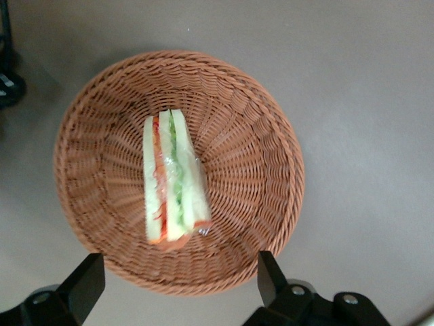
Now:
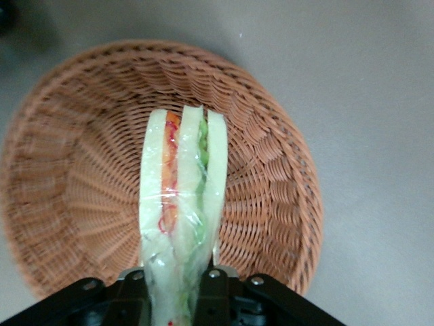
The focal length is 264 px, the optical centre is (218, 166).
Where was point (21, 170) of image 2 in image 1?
[72, 190]
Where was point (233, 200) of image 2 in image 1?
[230, 149]
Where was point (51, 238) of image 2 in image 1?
[110, 234]
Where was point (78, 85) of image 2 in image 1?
[90, 112]
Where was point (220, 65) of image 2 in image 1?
[181, 55]
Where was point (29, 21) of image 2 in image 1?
[34, 83]
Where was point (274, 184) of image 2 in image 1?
[255, 125]
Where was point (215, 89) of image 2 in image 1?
[185, 74]
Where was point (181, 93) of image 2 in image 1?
[163, 88]
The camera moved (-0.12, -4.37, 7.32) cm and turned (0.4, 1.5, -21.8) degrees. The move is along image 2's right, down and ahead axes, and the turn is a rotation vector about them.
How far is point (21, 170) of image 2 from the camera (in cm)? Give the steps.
Same point in image 1: (72, 190)
Lens distortion: small
Without the rotation = (72, 190) rotated by (-0.4, -1.5, 21.8) degrees = (64, 134)
Disparity in x = 64 - 21 = 43 px
Pixels from centre = 64 - 218 = -154 px
Depth = (focal length * move right - pixels from centre * move ahead) / disparity = (264 * (-0.12) - (-154) * 7.32) / 43 = (-31.68 - (-1127.28)) / 43 = 1095.6 / 43 = 25.5 cm
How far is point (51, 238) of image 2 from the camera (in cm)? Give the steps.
Same point in image 1: (110, 234)
Lens distortion: small
Without the rotation = (110, 234) rotated by (-0.4, -1.5, 21.8) degrees = (84, 190)
Disparity in y = 190 - 238 = -48 px
Pixels from centre = 190 - 166 = 24 px
Depth = (focal length * move down - pixels from centre * move ahead) / disparity = (264 * (-4.37) - 24 * 7.32) / (-48) = (-1153.68 - 175.68) / (-48) = -1329.36 / (-48) = 27.7 cm
